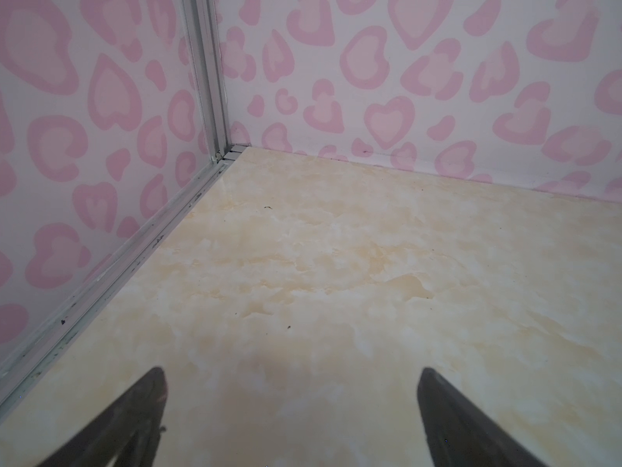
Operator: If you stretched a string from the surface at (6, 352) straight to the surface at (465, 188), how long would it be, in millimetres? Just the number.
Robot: 560
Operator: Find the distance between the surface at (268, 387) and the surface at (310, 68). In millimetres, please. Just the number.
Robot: 400
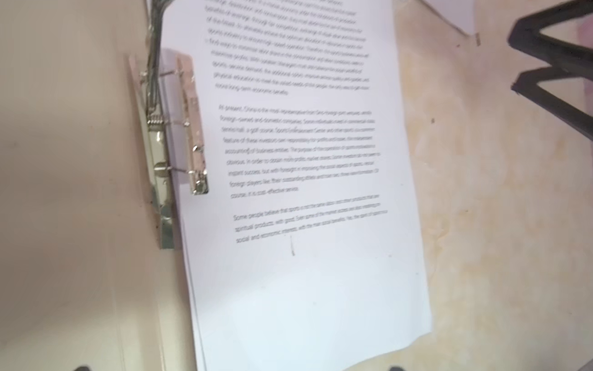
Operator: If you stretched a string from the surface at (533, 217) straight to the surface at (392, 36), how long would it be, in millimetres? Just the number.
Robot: 297
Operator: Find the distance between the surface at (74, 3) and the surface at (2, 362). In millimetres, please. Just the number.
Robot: 166
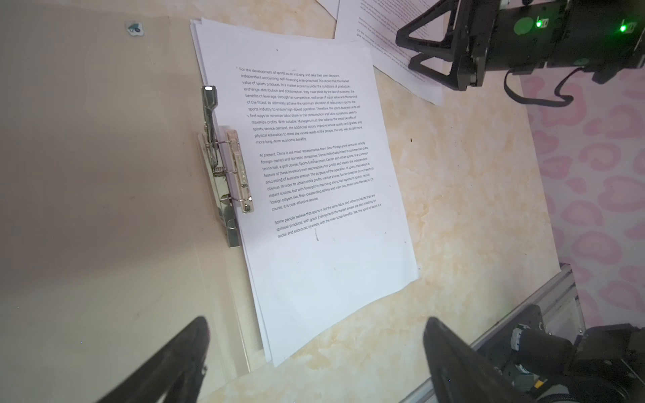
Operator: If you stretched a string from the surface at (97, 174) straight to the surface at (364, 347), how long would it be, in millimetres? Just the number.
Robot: 297
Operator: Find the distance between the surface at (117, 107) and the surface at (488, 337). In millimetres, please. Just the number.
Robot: 545
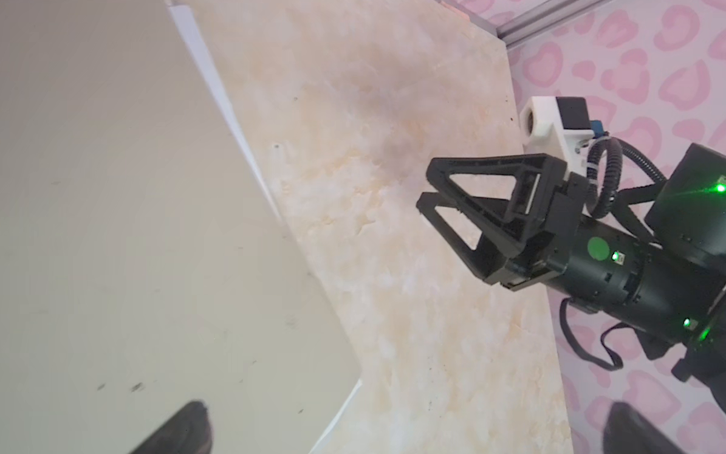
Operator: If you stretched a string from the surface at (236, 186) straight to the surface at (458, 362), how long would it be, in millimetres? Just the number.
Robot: 295
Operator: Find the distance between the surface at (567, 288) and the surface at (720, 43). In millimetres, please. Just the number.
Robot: 483
